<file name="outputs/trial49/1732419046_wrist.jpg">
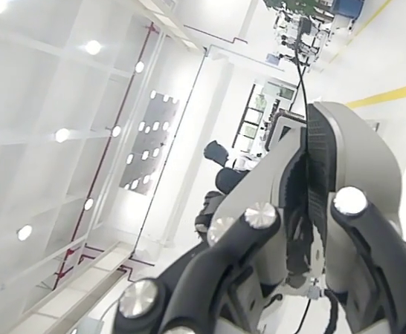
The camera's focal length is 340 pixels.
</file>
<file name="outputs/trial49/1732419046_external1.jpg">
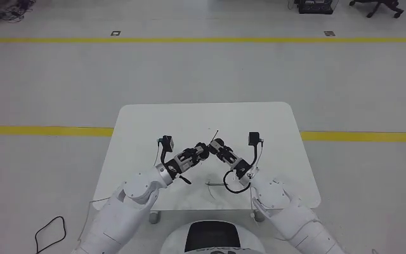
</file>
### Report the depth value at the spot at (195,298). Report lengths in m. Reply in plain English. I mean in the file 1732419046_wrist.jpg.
0.08 m from the camera.

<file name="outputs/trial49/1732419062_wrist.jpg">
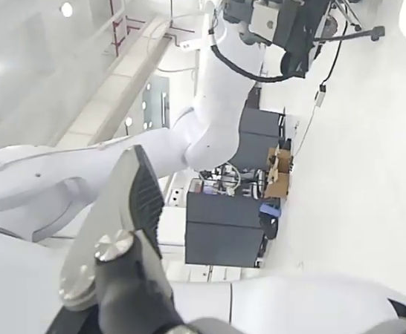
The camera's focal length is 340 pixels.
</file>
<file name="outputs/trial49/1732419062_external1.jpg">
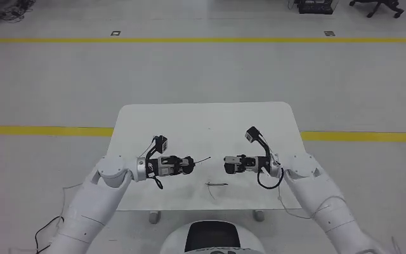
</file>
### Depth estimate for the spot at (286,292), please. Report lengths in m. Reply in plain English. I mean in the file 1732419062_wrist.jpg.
0.40 m, roughly.

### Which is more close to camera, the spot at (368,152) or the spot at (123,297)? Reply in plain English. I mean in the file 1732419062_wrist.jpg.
The spot at (123,297) is nearer.

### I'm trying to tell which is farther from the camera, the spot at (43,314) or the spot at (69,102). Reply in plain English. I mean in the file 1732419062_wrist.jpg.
The spot at (69,102) is further away.

